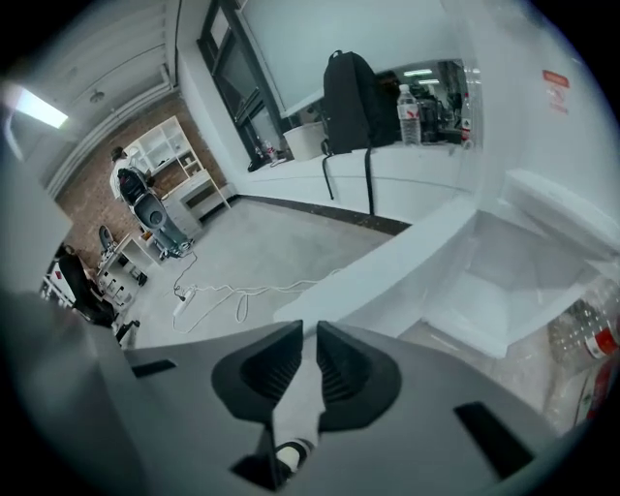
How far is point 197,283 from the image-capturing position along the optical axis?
959 mm

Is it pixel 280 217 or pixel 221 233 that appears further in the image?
pixel 221 233

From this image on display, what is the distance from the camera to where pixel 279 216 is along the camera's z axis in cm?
126.5

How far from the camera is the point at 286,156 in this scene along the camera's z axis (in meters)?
1.08

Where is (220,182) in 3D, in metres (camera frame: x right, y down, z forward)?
(-1.726, -1.240, 2.331)

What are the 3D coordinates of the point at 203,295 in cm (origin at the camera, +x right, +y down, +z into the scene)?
(-72.8, 31.6, 82.1)

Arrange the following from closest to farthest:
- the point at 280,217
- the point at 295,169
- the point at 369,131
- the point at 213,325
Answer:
1. the point at 369,131
2. the point at 213,325
3. the point at 295,169
4. the point at 280,217

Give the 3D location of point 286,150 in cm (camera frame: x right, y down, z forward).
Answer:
(-21.5, -80.1, 104.9)

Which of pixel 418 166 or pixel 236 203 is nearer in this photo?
pixel 418 166

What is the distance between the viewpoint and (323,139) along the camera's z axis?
0.78 meters

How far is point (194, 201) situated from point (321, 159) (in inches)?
103.61

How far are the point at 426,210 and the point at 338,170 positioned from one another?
0.43 meters

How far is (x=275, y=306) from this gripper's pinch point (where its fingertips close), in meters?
0.56

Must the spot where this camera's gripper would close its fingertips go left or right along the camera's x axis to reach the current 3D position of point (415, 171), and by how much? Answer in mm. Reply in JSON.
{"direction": "right", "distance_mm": 359}

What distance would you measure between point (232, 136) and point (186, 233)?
62.79 inches

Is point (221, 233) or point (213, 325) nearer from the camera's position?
point (213, 325)

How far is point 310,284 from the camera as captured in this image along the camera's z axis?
2.075 feet

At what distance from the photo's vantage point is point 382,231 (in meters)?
0.70

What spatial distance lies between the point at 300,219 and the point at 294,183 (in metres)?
0.27

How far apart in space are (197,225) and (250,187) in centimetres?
112.7

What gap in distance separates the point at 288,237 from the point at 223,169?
222.4cm

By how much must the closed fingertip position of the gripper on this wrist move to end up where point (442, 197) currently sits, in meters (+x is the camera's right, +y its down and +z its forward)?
(0.445, -0.228, 0.276)

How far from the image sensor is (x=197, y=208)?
2.20 meters

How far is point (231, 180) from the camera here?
2.23m

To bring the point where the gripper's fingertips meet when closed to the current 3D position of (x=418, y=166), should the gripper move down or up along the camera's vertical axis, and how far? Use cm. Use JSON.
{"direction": "up", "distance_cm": 33.0}

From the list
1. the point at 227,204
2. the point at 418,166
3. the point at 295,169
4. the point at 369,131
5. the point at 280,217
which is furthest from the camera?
the point at 227,204

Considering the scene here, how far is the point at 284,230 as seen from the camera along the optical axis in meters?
1.06
